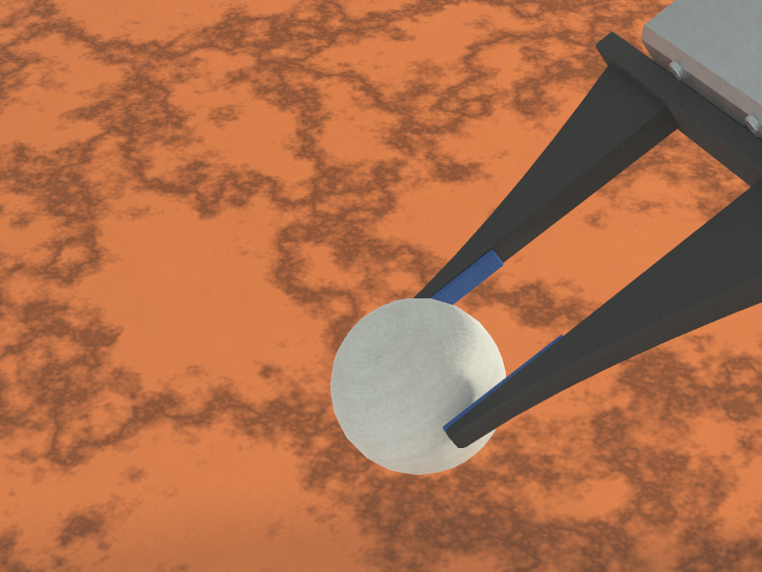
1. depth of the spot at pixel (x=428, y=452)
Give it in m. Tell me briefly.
The spot at pixel (x=428, y=452) is at a depth of 0.311m.
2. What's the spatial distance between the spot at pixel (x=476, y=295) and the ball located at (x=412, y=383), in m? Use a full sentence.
A straight line from the spot at pixel (x=476, y=295) to the ball located at (x=412, y=383) would be 0.486m long.
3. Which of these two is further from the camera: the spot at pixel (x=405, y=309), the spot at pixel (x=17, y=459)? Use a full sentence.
In terms of distance to the camera, between the spot at pixel (x=405, y=309) and the spot at pixel (x=17, y=459) the larger belongs to the spot at pixel (x=17, y=459).
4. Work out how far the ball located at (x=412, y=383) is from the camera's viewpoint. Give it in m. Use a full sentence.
From the viewpoint of this photo, the ball located at (x=412, y=383) is 0.306m away.
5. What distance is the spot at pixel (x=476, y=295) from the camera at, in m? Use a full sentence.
The range from the camera to the spot at pixel (x=476, y=295) is 0.789m.
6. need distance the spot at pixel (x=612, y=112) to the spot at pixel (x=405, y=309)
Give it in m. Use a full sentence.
The spot at pixel (x=612, y=112) and the spot at pixel (x=405, y=309) are 0.076m apart.
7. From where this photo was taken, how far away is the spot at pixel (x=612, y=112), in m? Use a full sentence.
The photo places the spot at pixel (x=612, y=112) at a depth of 0.347m.
